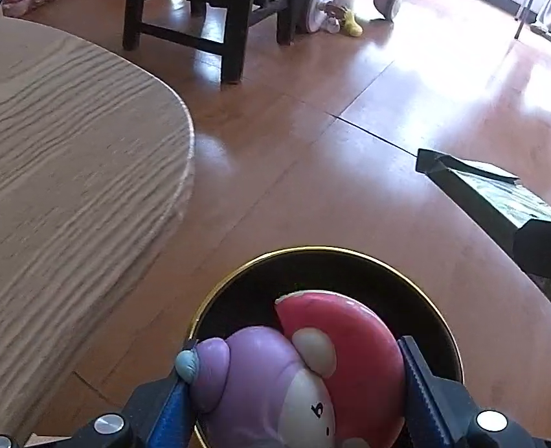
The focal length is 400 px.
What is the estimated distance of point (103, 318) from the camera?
0.409 ft

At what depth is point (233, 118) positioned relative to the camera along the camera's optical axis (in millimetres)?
906

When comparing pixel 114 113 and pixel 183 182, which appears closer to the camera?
pixel 183 182

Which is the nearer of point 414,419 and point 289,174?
point 414,419

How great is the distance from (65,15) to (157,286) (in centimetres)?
129.4

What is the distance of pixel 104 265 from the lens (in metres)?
0.129

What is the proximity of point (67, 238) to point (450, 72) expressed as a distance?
1450mm

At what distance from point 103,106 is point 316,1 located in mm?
1178

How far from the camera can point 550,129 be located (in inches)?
46.01

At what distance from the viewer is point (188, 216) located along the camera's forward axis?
71.2cm

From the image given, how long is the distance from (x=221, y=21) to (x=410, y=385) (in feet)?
4.646

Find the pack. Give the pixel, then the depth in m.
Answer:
(502, 196), 0.149 m

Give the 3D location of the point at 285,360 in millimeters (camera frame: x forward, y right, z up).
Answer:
(103, 2, -36)

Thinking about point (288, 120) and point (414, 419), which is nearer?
point (414, 419)

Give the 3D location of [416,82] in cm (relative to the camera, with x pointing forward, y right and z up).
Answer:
(116.2, 44.2, 45.7)

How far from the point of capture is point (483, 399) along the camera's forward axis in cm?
54.3

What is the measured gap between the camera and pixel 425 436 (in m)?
0.079

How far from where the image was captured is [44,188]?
0.482ft
